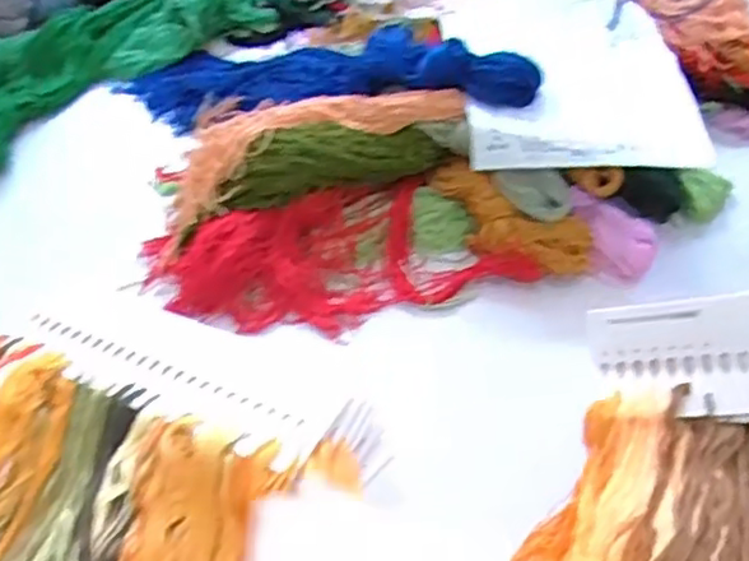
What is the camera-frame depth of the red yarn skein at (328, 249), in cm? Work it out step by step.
Edges: (142, 252), (543, 274)
True size across the view ≈ 36.4 cm
Apparent size = √((543 - 142)² + (274 - 252)²) = 402 px
Focal length ≈ 770 px
Distance from the camera = focal length · true size / apparent size = 770 · 36.4 / 402 = 69.7 cm
